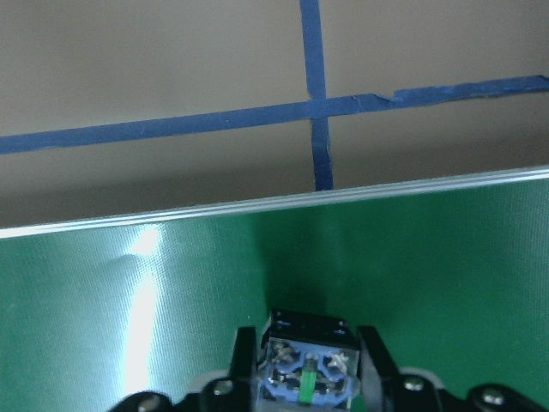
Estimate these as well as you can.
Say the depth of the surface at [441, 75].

The estimated depth of the surface at [441, 75] from the camera is 21.9 centimeters.

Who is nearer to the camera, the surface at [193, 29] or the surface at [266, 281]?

From the camera's viewpoint, the closer of the surface at [193, 29] and the surface at [266, 281] is the surface at [266, 281].

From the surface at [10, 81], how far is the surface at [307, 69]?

In the real scene, the surface at [10, 81] and the surface at [307, 69] are separated by 17.2 centimeters, point to point.

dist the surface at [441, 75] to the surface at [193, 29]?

Taking depth into account, the surface at [441, 75] and the surface at [193, 29] are 13.9 centimeters apart.

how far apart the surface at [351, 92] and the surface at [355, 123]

Taking depth into account, the surface at [351, 92] and the surface at [355, 123] are 1.7 centimeters apart.

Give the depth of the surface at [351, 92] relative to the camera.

The distance between the lens and the surface at [351, 92] is 22.3 centimeters.

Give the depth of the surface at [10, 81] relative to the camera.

Seen from the camera, the surface at [10, 81] lies at a depth of 23.0 centimeters.

